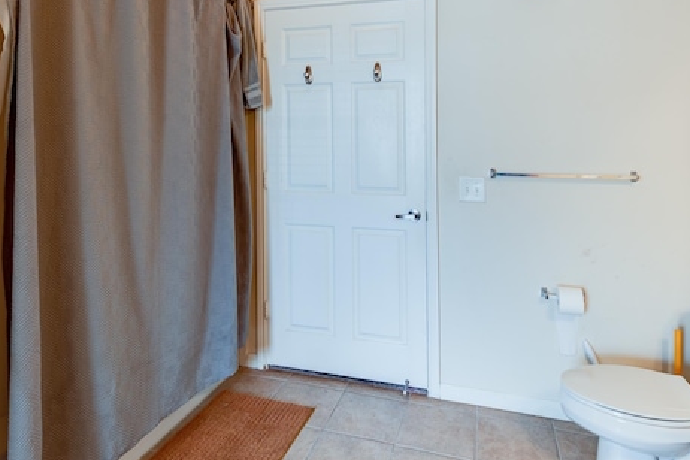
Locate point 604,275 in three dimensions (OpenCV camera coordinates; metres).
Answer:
(1.16, 0.20, 1.97)

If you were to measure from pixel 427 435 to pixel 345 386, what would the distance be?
1.82 ft

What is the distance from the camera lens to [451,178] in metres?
2.12

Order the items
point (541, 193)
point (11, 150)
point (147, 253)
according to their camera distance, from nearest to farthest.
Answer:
point (11, 150), point (147, 253), point (541, 193)

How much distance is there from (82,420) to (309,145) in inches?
59.7

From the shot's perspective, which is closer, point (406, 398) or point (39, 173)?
point (39, 173)

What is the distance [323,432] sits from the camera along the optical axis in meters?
2.03

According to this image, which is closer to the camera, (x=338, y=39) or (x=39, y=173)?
(x=39, y=173)

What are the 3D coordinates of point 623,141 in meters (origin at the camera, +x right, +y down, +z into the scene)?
(1.20, -0.39, 1.88)

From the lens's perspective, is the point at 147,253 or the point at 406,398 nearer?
the point at 147,253

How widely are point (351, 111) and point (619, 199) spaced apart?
4.25 ft

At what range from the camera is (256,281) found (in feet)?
8.29

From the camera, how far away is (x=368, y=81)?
219 cm

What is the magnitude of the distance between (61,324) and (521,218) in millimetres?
1860

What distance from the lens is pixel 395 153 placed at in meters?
2.20

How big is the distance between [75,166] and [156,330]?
0.71 m

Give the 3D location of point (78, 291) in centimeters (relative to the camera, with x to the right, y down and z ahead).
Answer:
(-86, 20, 145)

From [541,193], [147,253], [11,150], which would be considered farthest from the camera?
[541,193]

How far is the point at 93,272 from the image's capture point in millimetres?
1462

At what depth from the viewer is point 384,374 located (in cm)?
237

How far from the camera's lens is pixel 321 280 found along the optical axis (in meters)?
2.41

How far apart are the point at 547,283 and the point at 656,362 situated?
55 centimetres

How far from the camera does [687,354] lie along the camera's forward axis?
190 centimetres
